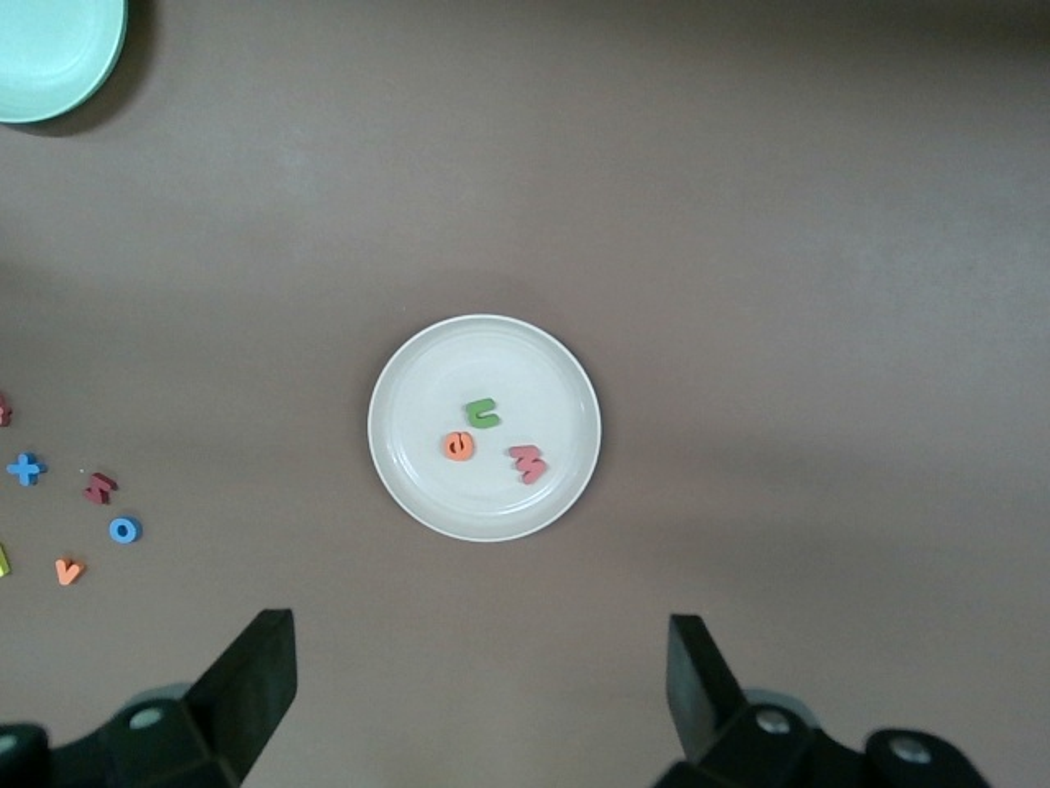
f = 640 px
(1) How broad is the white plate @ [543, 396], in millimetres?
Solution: approximately 199 mm
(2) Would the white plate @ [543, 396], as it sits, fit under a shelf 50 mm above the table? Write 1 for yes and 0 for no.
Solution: 1
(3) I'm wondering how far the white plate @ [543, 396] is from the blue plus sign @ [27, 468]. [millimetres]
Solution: approximately 483 mm
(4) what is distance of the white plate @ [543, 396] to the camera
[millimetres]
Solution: approximately 549 mm
